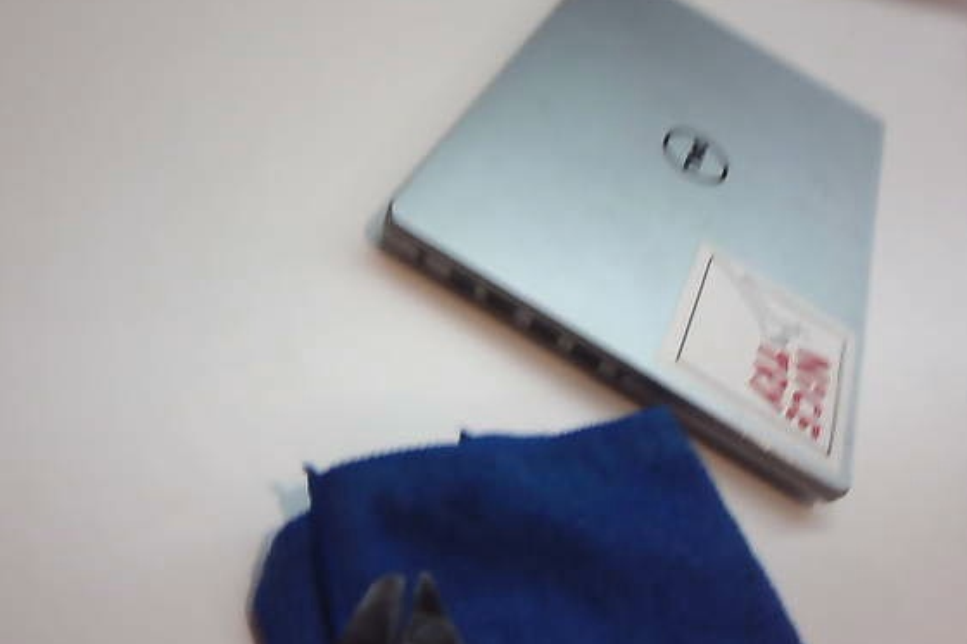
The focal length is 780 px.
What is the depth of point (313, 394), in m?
0.288
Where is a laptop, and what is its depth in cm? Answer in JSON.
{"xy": [650, 197], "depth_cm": 39.9}
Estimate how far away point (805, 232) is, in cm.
43.1
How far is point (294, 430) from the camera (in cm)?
27.7
